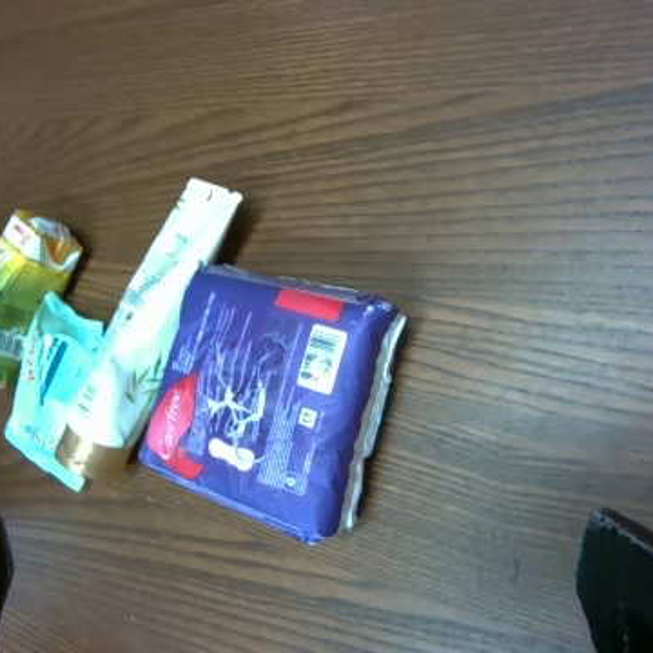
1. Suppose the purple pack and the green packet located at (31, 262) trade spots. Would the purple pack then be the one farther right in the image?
No
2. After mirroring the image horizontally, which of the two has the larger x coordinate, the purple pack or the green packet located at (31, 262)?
The green packet
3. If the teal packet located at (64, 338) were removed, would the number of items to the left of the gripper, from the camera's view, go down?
Yes
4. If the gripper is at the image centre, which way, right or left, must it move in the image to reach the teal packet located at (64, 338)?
Left
